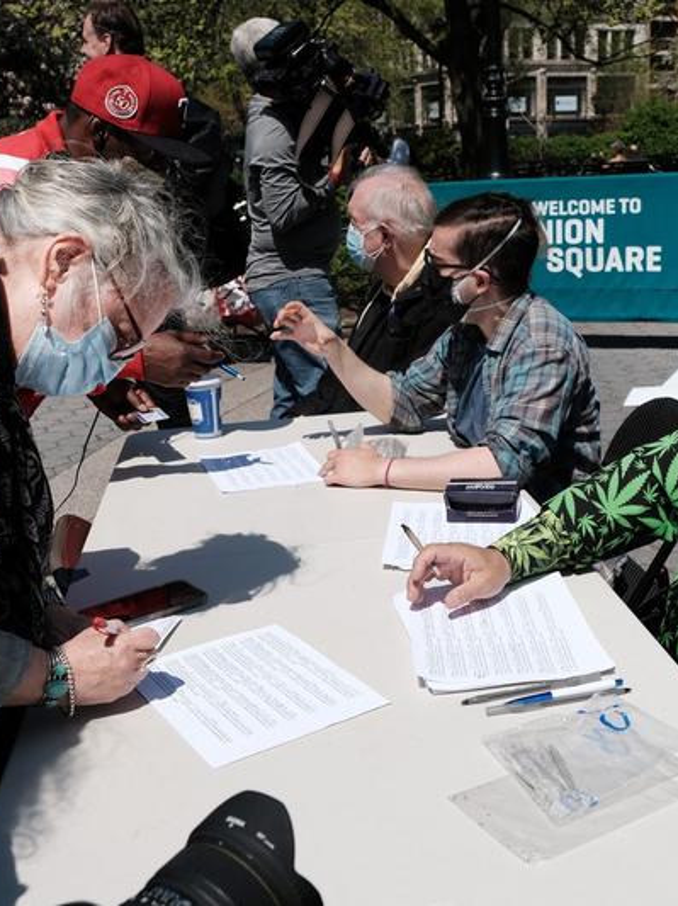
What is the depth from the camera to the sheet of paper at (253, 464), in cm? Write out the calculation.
Edges: (208, 476), (317, 461)
True size across the line of sight ≈ 30.5 cm
Size in the image = √((317 - 208)² + (476 - 461)²) = 110 px
Focal length ≈ 1060 px
Distance from the camera = focal length · true size / size in the image = 1060 · 30.5 / 110 = 293.9 cm
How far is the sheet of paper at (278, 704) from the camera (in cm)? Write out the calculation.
Edges: (139, 685), (386, 704)
True size across the line of sight ≈ 39.4 cm
Size in the image = √((386 - 139)² + (704 - 685)²) = 248 px
Distance from the camera = focal length · true size / size in the image = 1060 · 39.4 / 248 = 168.4 cm
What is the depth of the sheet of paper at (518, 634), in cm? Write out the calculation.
Edges: (410, 652), (592, 631)
True size across the line of sight ≈ 32.0 cm
Size in the image = √((592 - 410)² + (652 - 631)²) = 183 px
Distance from the camera = focal length · true size / size in the image = 1060 · 32.0 / 183 = 185.4 cm
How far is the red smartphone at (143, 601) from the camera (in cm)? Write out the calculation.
Edges: (81, 614), (203, 590)
True size across the line of sight ≈ 23.8 cm
Size in the image = √((203 - 81)² + (614 - 590)²) = 124 px
Distance from the camera = focal length · true size / size in the image = 1060 · 23.8 / 124 = 203.5 cm
